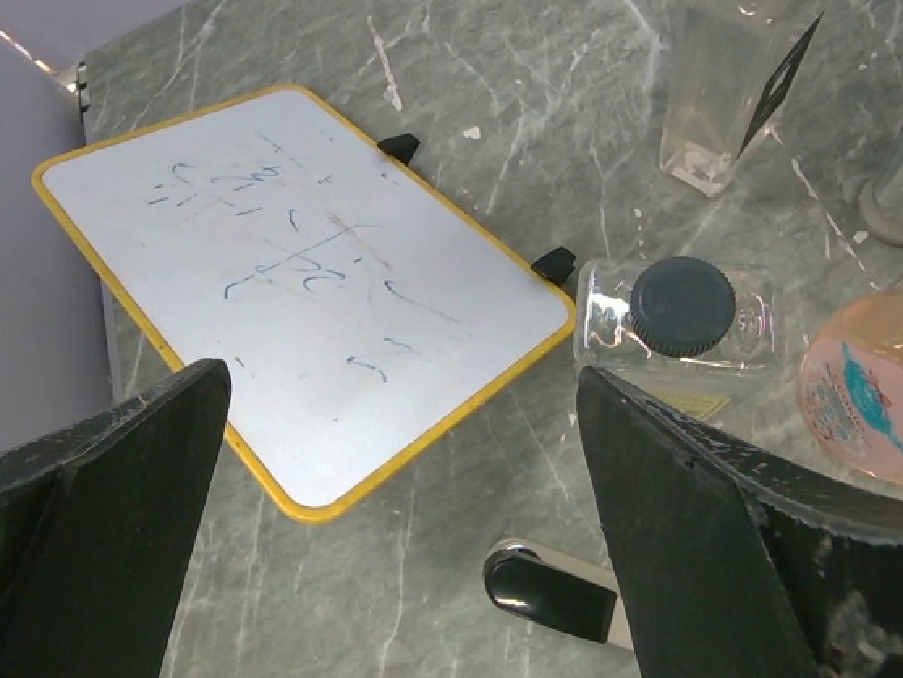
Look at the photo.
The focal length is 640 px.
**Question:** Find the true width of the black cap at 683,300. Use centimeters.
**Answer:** 3.5 centimeters

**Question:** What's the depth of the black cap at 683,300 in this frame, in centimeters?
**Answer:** 22.2 centimeters

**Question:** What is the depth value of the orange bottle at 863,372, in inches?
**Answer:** 10.5 inches

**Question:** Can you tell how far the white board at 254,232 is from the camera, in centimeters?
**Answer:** 38.8 centimeters

